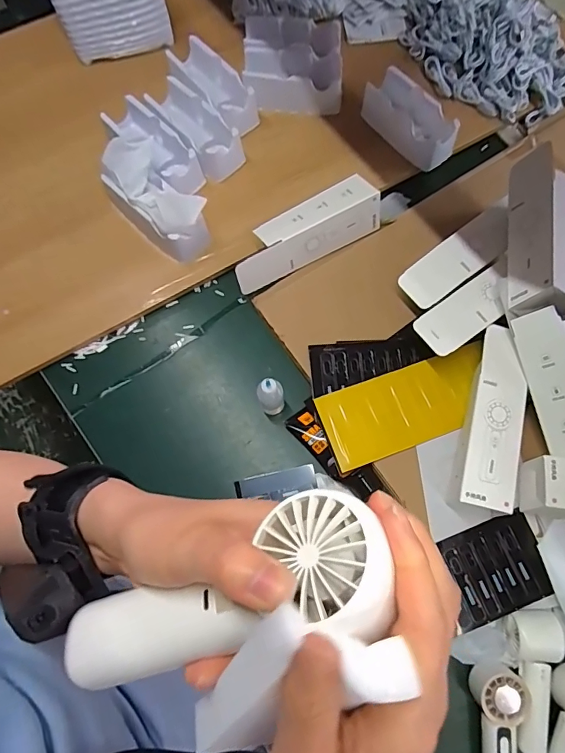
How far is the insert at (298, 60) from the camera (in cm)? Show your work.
Opposite edges: (243, 68), (342, 68)
Actual span ≈ 16.9 cm
Span in the image = 342 - 243 = 99 px
Focal length ≈ 450 px
Distance = focal length × actual span / span in the image = 450 × 16.9 / 99 = 76.8 cm
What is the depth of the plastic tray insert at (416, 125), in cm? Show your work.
Opposite edges: (367, 84), (447, 159)
Actual span ≈ 18.2 cm
Span in the image = √((447 - 367)² + (159 - 84)²) = 110 px
Distance = focal length × actual span / span in the image = 450 × 18.2 / 110 = 74.5 cm
